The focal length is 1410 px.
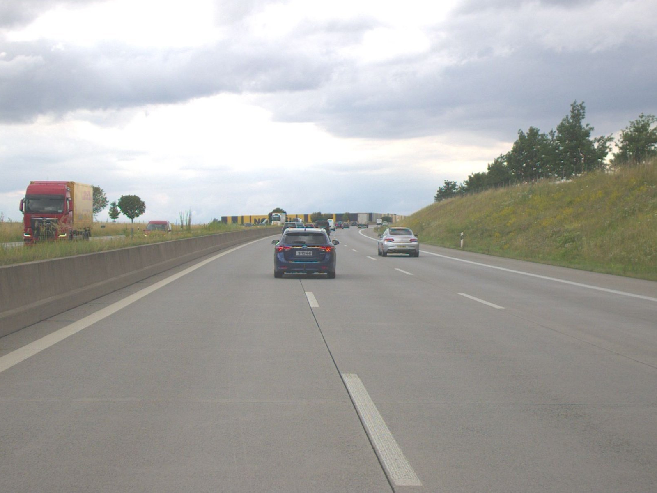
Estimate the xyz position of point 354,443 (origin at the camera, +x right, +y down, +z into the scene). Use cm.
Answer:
(18, 138, 995)

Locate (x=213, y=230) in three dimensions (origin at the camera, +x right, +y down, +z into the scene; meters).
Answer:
(-5.69, -0.80, 69.43)

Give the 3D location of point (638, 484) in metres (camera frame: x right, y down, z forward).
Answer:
(1.86, 1.42, 8.47)

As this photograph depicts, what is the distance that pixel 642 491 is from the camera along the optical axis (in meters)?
8.27

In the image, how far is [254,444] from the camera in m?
9.85

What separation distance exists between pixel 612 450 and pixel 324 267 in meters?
28.5

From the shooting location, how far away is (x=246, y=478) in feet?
27.9

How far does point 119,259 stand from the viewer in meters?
31.3

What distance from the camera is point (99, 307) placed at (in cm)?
2499

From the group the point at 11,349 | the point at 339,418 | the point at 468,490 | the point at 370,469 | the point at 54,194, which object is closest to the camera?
the point at 468,490

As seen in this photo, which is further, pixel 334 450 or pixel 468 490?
pixel 334 450

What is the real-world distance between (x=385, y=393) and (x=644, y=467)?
420cm

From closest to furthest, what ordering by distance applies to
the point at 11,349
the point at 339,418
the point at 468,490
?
1. the point at 468,490
2. the point at 339,418
3. the point at 11,349

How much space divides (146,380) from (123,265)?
1847 centimetres

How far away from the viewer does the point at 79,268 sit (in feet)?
83.4

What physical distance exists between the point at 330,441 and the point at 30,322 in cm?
1094

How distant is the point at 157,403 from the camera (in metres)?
12.0

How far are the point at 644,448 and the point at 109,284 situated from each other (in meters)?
20.2

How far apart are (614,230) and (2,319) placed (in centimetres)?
5643

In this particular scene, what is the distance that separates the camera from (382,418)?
1120 centimetres

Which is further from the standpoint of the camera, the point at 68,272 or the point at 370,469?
the point at 68,272

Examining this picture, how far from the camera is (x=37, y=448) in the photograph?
377 inches
